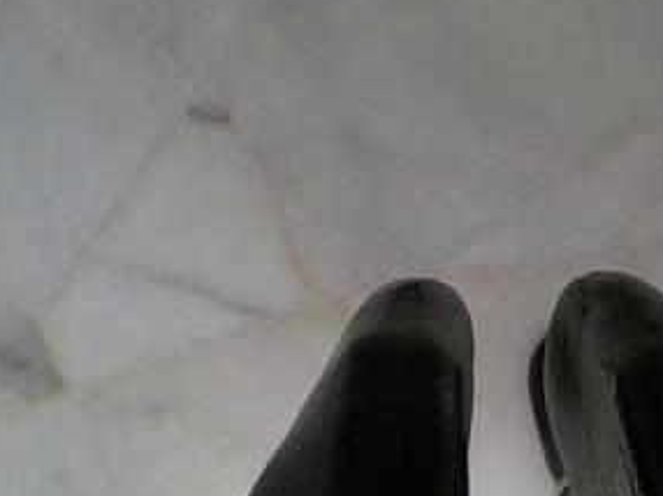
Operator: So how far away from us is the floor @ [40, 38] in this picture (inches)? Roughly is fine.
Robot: Around 29 inches.
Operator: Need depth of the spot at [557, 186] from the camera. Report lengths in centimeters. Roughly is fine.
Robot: Depth: 65 centimeters.
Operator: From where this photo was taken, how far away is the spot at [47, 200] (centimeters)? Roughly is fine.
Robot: 74 centimeters, roughly.
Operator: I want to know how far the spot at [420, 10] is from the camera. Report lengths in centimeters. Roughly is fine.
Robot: About 67 centimeters.
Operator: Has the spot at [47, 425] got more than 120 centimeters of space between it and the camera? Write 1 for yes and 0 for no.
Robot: 0
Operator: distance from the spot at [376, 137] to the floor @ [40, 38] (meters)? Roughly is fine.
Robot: About 0.27 meters apart.
